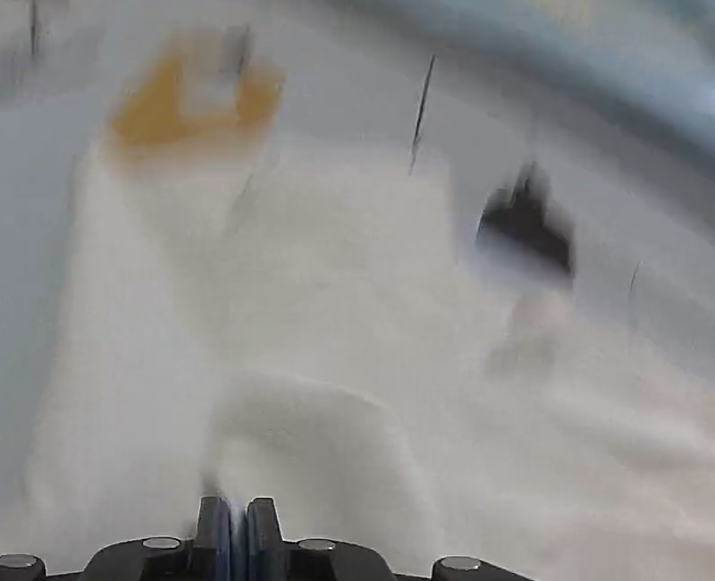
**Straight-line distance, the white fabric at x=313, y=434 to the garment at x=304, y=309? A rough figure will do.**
5 cm.

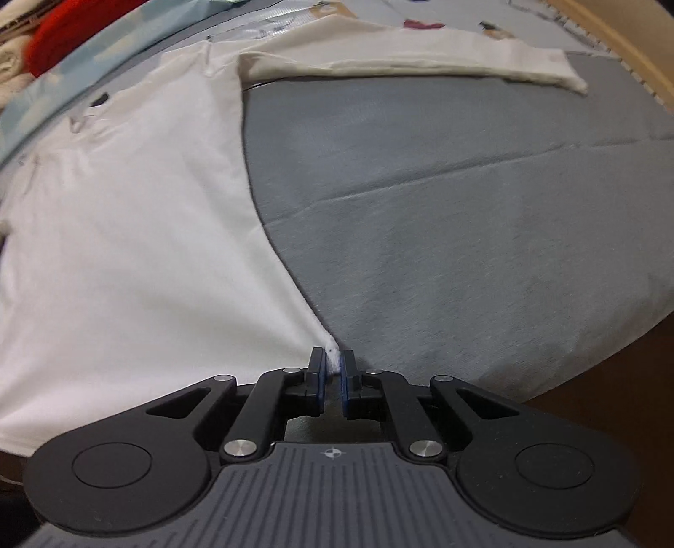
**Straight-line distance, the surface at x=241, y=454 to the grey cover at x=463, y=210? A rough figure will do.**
21 cm.

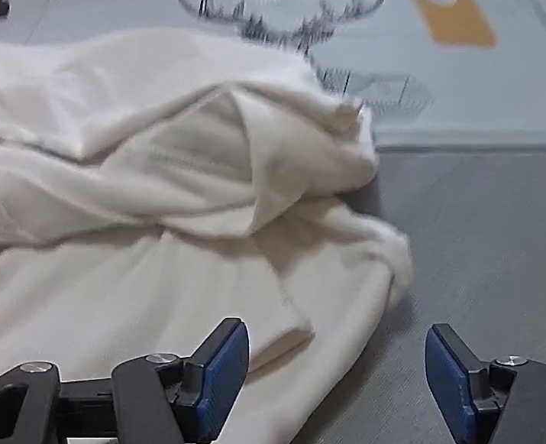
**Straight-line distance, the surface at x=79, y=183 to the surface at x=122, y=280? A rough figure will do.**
6 cm.

